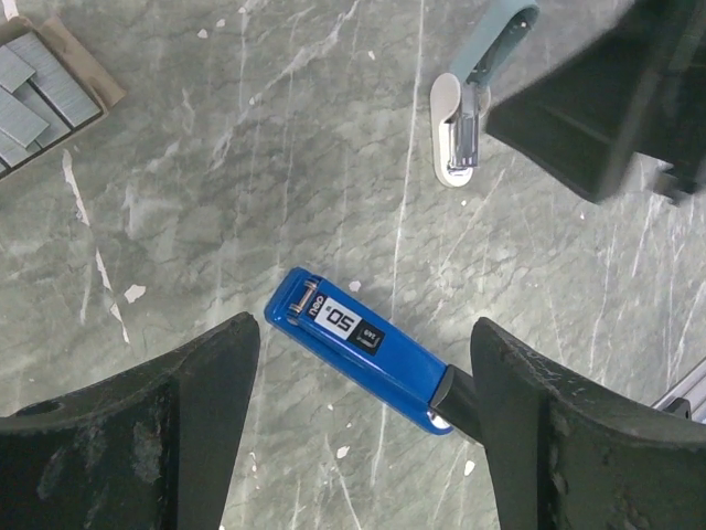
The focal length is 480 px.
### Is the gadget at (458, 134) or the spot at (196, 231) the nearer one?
Closer: the spot at (196, 231)

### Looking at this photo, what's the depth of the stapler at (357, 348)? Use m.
That's 0.226 metres.

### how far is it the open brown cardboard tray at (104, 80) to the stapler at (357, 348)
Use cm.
About 15.6 centimetres.

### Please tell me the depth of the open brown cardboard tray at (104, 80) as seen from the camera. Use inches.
It's roughly 7.8 inches from the lens.

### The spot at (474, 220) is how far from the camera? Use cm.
The depth is 31.7 centimetres.

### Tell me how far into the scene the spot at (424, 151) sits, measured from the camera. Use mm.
It's roughly 293 millimetres from the lens.

